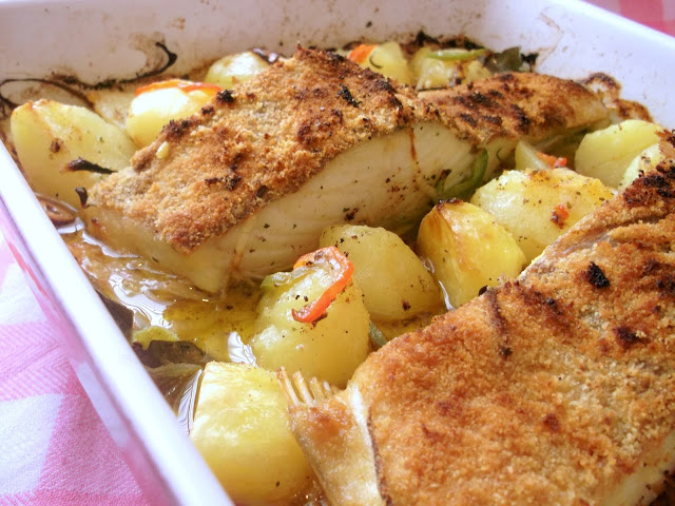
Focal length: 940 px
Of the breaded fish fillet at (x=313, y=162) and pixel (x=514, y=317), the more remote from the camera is the breaded fish fillet at (x=313, y=162).
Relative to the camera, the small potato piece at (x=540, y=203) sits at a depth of 12.4 inches.
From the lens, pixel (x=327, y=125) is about 12.1 inches away.
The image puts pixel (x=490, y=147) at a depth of 13.4 inches.
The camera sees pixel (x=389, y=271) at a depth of 11.9 inches.
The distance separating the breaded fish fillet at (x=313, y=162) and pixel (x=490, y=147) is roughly 2.9 inches.
